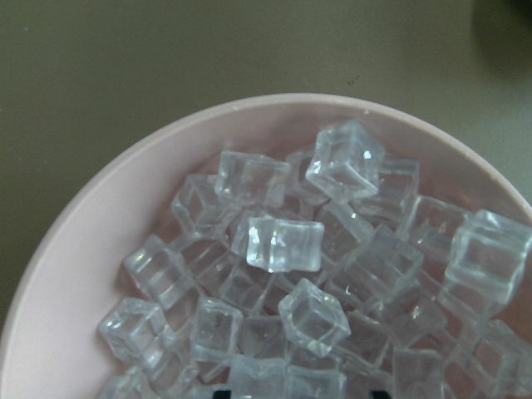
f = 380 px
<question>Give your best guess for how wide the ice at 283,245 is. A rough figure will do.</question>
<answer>I'd say 3 cm.</answer>
